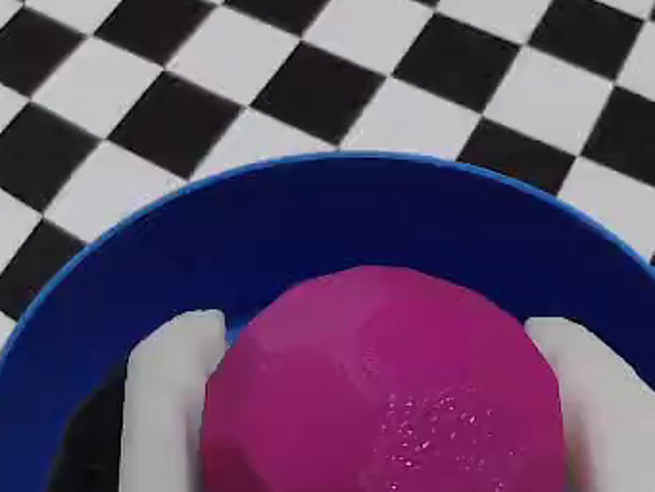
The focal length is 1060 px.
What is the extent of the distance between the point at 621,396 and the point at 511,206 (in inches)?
2.24

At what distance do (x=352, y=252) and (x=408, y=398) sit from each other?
0.245 feet

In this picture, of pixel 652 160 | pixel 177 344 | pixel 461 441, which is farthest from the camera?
pixel 652 160

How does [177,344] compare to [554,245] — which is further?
[554,245]

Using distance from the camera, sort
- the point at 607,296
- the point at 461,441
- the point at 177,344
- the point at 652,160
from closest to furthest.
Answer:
1. the point at 461,441
2. the point at 177,344
3. the point at 607,296
4. the point at 652,160

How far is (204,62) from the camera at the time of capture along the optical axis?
8.19 inches

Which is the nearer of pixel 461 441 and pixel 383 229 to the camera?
pixel 461 441

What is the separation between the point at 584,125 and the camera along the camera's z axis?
0.652 feet

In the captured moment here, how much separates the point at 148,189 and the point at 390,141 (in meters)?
0.046

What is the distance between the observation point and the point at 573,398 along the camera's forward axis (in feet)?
0.335

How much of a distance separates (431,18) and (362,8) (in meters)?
0.014

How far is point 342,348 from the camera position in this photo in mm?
94

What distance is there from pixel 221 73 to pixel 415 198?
0.219 ft

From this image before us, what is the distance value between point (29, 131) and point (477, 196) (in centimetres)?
9.5

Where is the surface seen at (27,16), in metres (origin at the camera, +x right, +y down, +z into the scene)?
(-0.066, -0.048, 0.215)

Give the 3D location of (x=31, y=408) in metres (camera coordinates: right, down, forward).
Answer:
(-0.042, 0.023, 0.139)

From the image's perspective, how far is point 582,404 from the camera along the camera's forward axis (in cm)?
10.0

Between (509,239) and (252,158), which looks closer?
(509,239)

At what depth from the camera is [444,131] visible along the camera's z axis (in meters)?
0.199

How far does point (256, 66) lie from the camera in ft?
0.681

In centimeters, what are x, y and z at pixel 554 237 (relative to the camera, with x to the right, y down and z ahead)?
(3.3, -0.1, 15.0)

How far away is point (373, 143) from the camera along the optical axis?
0.197 m

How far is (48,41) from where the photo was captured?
0.212 meters
